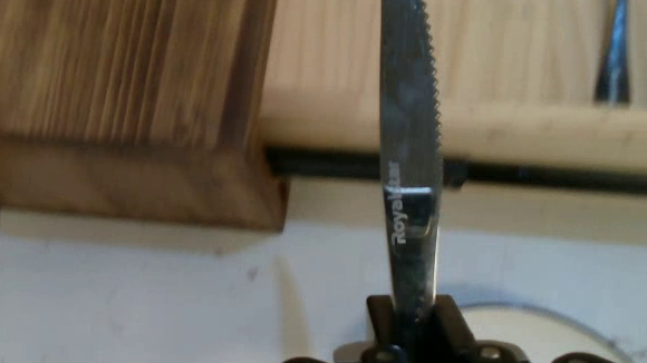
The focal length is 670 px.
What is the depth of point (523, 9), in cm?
44.8
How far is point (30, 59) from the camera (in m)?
0.346
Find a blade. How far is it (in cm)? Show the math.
Location: (409, 154)
Opposite edges: (380, 147), (438, 144)
Size in pixels = √((438 - 380)² + (147 - 144)²) = 58 px
True size ≈ 1.3 cm
Distance = focal length · true size / size in pixels = 670 · 1.3 / 58 = 15.0 cm
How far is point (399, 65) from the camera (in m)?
0.152
